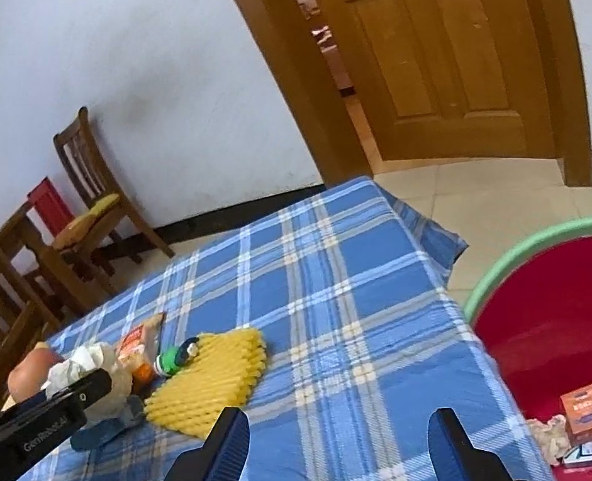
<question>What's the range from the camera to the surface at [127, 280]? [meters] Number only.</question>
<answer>2.050</answer>
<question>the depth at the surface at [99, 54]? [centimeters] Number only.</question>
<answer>144.4</answer>
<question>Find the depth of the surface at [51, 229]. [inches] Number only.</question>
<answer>84.7</answer>
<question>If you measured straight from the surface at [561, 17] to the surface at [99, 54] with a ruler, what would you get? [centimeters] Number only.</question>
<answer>172.8</answer>
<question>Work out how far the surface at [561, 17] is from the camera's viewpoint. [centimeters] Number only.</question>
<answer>77.2</answer>
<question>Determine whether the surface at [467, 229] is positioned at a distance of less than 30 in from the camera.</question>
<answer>no</answer>
